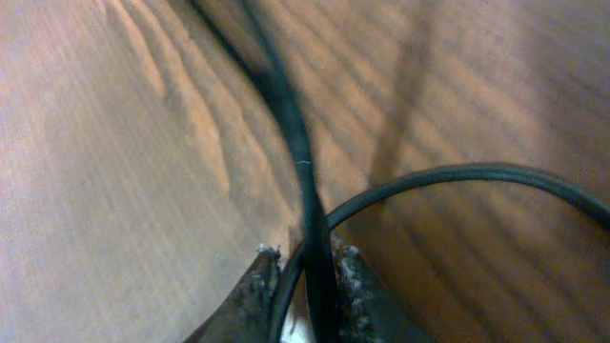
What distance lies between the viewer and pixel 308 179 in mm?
110

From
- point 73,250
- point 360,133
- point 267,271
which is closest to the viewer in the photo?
point 267,271

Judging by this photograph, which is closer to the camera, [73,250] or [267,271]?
[267,271]

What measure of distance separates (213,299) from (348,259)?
0.181ft

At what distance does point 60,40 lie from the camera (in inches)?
7.09

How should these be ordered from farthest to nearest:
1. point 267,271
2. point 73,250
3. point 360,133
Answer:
1. point 73,250
2. point 360,133
3. point 267,271

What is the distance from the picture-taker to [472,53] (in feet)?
0.340

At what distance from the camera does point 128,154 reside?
14.0cm

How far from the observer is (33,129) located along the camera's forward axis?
6.57 inches

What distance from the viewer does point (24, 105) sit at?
0.175 metres

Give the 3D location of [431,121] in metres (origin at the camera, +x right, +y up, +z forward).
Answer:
(0.043, 0.016, 0.102)

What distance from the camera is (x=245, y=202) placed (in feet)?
0.379

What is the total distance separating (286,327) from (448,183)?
0.226 ft

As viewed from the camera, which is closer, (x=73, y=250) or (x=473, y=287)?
(x=473, y=287)

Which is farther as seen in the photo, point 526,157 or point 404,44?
point 404,44

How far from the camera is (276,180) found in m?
0.114

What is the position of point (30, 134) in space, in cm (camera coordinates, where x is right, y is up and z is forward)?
(-14.8, 1.9, 16.7)

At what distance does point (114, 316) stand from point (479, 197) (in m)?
0.139

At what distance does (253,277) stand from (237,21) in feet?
0.379

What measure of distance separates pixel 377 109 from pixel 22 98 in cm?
20.1

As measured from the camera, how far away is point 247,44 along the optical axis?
135 mm

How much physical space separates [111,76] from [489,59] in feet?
0.558

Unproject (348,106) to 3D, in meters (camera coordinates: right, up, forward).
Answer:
(0.017, 0.023, 0.113)
